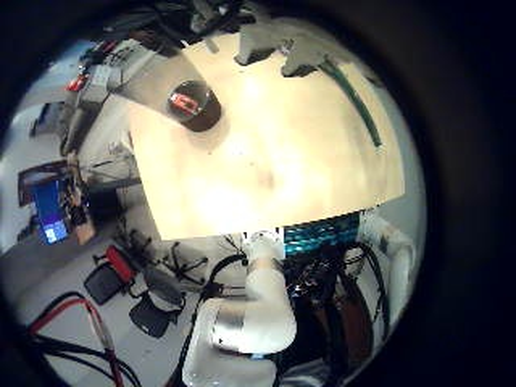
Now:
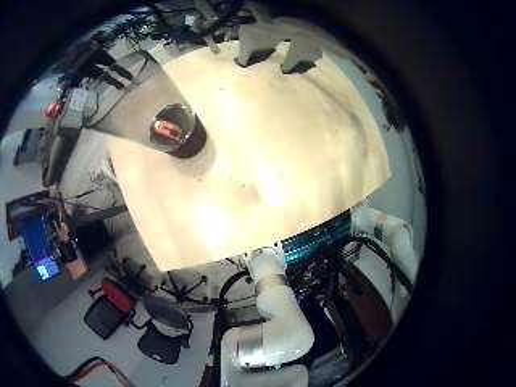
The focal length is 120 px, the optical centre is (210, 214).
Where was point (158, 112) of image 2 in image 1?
[177, 86]
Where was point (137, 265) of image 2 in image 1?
[144, 238]
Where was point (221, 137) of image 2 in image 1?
[237, 115]
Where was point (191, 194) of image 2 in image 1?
[200, 166]
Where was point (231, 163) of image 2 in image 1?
[243, 140]
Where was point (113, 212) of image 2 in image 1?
[127, 182]
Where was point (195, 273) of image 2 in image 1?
[198, 253]
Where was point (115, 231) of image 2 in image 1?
[127, 203]
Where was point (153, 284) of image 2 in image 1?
[156, 258]
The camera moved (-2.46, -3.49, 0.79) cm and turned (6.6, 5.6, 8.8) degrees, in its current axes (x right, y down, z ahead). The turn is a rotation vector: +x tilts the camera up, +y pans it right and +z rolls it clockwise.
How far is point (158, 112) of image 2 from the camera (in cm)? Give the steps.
In image 1: (177, 86)
Lens distortion: too large to triangulate
Estimated depth ≈ 12.2 cm
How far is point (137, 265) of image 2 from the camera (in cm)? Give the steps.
In image 1: (144, 238)
Lens distortion: too large to triangulate
Estimated depth ≈ 145.2 cm
